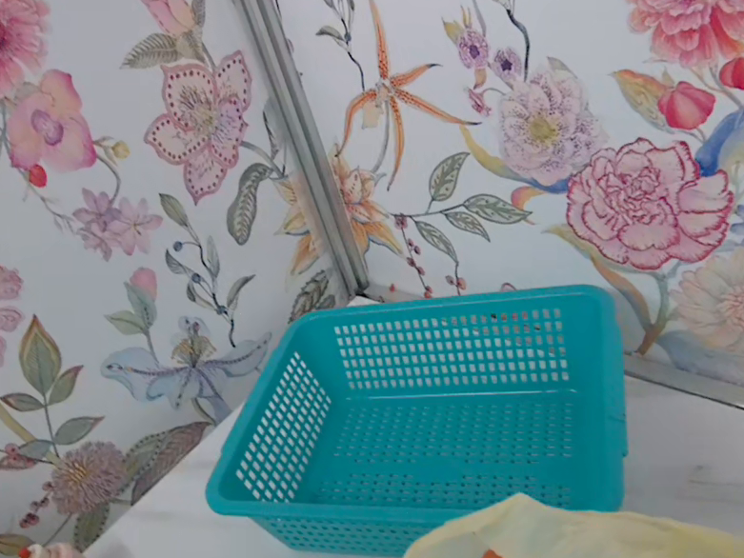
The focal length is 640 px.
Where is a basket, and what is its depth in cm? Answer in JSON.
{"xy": [417, 411], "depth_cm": 72.0}
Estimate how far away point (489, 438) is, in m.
0.658
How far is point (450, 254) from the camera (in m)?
0.833
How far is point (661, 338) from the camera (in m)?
0.674
